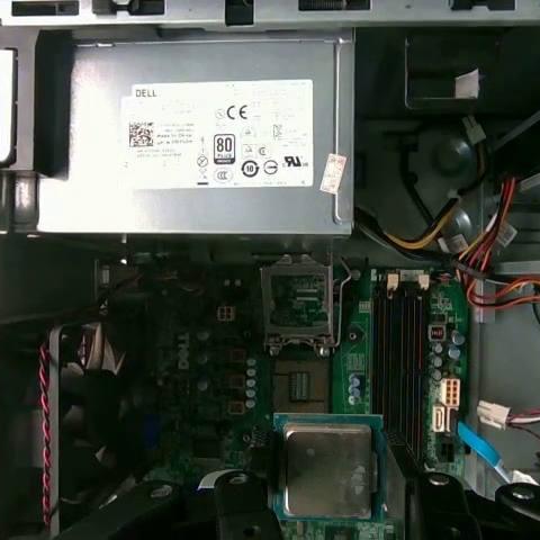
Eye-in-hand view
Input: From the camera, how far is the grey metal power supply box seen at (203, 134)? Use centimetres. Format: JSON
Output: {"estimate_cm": 17.8}
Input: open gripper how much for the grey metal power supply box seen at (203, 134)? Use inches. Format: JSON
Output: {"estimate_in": 3.1}
